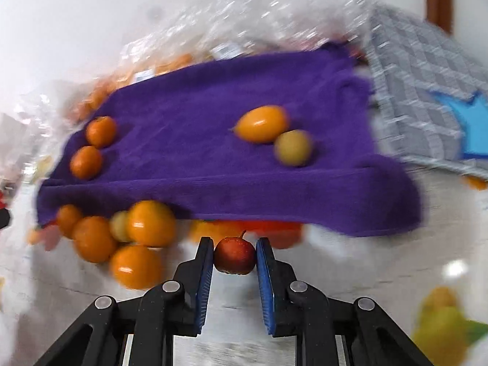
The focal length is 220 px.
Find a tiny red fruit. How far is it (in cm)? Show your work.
Pixel: (234, 255)
Opposite edges: (233, 236), (235, 274)
Apparent size = √((235 − 233)² + (274 − 236)²) = 38 px
True size ≈ 2.0 cm
Depth = focal length × true size / apparent size = 220 × 2.0 / 38 = 11.6 cm
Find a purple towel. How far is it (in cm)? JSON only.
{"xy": [215, 143], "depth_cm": 20.7}
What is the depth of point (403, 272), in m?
0.103
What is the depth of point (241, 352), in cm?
10.0
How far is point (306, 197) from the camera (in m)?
0.125
